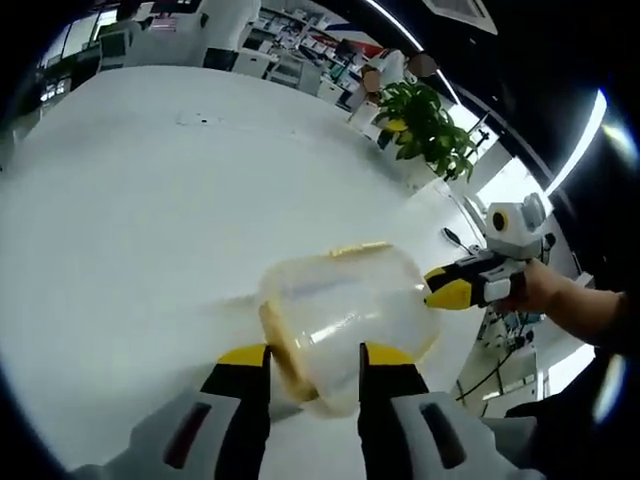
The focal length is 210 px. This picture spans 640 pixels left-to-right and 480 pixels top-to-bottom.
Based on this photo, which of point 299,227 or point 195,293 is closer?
point 195,293

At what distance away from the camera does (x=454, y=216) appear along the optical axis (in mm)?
891

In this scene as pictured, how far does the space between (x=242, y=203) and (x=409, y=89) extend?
637mm

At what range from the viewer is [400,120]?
486 millimetres

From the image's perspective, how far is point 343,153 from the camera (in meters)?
0.516

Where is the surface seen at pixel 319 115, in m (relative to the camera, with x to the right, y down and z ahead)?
(0.010, -0.475, 0.660)

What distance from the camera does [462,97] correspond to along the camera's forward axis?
11.453ft

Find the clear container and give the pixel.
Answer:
[345, 315]

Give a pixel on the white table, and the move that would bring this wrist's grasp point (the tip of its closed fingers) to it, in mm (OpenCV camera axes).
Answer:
[150,200], offset (-178, -101, 50)

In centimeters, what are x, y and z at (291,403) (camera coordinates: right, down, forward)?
(-2.1, 13.1, 14.2)

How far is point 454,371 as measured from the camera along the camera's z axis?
0.268 meters

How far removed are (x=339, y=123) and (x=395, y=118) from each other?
0.919ft

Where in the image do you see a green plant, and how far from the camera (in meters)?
[425,125], 0.481 meters

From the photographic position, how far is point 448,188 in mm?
1436

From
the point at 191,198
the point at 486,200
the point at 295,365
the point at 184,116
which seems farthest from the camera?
the point at 486,200

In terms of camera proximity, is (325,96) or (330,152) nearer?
(330,152)

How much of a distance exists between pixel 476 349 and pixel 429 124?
2.930 metres

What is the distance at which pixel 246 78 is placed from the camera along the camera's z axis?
611 millimetres

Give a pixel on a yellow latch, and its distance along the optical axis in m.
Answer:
[283,350], 0.104 m

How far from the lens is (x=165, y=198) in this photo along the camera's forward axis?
18.6 centimetres

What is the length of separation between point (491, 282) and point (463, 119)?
614.7 cm
